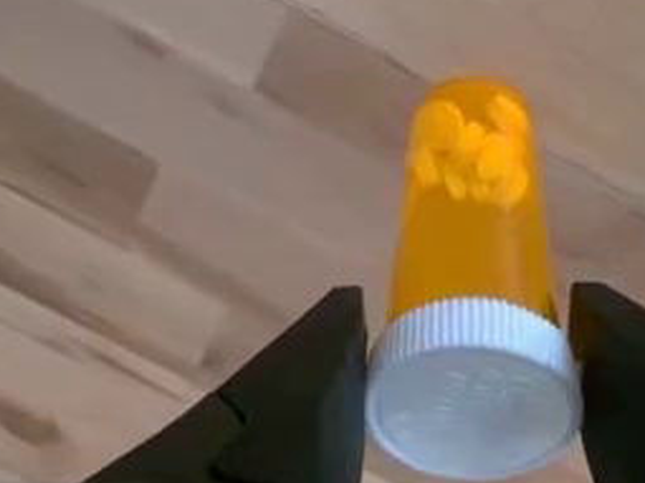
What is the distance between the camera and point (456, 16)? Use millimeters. Approx. 136 mm
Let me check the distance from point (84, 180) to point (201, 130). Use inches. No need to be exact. Approx. 2 in
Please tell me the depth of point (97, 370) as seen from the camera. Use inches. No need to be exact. Approx. 15 in
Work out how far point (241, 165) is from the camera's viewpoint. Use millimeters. Approx. 319 mm
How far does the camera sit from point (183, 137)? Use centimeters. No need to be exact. Approx. 32 cm
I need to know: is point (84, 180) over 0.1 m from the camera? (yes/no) Yes
